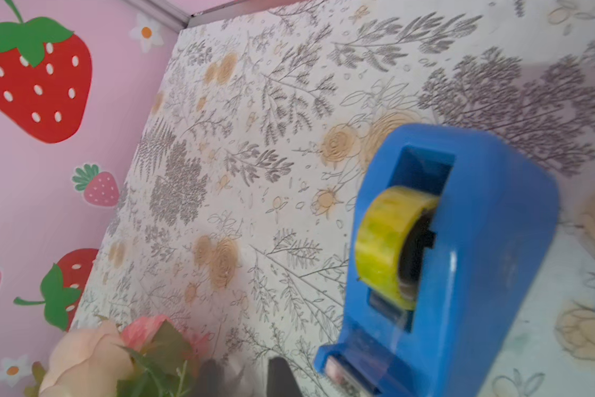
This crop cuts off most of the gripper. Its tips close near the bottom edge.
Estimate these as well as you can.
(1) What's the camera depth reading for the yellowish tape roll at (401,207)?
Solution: Roughly 13.3 centimetres.
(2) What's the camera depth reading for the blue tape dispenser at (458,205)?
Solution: Roughly 12.5 centimetres.
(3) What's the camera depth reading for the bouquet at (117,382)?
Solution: Roughly 25.0 centimetres.
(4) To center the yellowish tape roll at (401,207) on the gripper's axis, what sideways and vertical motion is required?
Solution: Right 5.7 centimetres / up 1.9 centimetres.
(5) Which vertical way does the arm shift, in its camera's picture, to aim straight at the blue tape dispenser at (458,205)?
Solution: Up.
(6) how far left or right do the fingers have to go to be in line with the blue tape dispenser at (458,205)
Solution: Right 7.4 centimetres.
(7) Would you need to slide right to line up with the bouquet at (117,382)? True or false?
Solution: False.
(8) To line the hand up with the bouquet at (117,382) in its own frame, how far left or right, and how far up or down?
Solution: Left 9.0 centimetres / down 14.2 centimetres.
